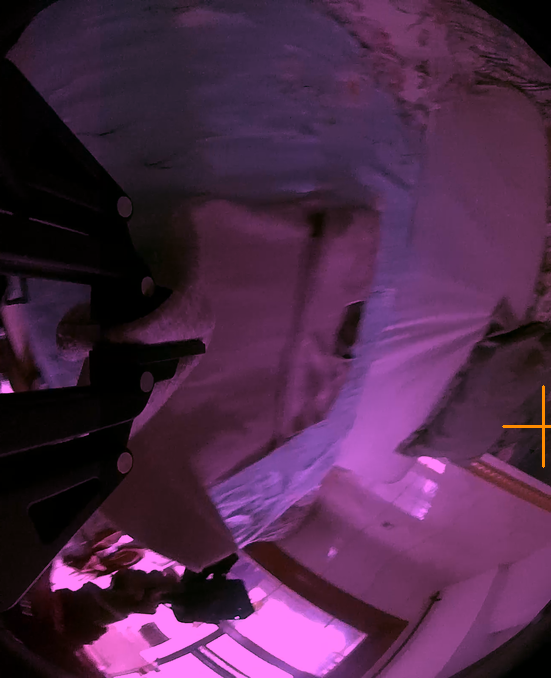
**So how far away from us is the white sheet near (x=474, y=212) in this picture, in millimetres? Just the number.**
433

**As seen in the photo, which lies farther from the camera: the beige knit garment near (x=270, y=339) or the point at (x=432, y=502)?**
point at (x=432, y=502)

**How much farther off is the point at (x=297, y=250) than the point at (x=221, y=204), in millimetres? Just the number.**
96

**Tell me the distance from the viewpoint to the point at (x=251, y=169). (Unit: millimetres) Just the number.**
255

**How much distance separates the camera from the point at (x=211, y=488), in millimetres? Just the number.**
411

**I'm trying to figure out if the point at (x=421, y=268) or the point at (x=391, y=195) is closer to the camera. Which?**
point at (x=391, y=195)

